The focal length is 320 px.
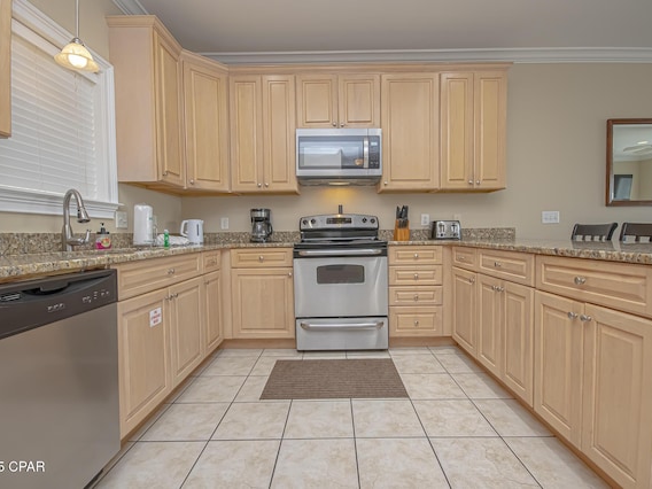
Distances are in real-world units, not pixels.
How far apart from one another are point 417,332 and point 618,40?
3265 millimetres

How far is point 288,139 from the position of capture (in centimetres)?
288

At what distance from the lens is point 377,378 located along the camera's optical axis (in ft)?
7.11

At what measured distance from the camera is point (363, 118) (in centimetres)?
287

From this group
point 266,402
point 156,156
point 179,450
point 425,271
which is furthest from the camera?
point 425,271

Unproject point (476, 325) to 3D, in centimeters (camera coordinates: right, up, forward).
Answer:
(107, -57, 222)

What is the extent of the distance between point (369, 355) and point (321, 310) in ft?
1.74

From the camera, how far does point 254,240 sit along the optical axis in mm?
3051

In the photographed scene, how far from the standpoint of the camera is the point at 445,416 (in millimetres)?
1700

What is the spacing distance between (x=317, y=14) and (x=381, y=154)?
121cm

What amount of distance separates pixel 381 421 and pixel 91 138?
2.45m

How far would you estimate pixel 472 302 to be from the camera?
7.55 feet

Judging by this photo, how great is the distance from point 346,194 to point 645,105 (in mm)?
3076

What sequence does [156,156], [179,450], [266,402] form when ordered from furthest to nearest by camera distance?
1. [156,156]
2. [266,402]
3. [179,450]

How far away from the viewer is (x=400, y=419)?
168 centimetres

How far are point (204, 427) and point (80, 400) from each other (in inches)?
27.5

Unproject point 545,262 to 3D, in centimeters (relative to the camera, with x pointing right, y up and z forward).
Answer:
(104, -8, 148)

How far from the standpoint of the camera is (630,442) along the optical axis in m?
1.05

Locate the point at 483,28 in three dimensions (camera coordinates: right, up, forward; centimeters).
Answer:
(136, 186, 270)

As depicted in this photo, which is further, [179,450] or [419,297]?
[419,297]

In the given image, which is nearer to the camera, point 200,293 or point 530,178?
point 200,293

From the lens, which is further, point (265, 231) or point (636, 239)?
point (265, 231)

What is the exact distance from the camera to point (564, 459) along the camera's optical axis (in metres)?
1.38
